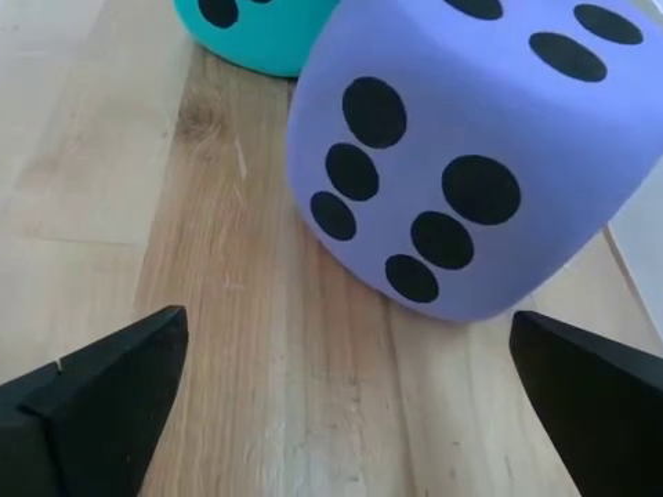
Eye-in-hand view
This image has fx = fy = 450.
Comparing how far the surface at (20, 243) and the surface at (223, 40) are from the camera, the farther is the surface at (223, 40).
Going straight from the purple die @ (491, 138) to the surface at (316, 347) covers 7 cm.
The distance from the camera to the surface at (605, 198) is 9 cm.
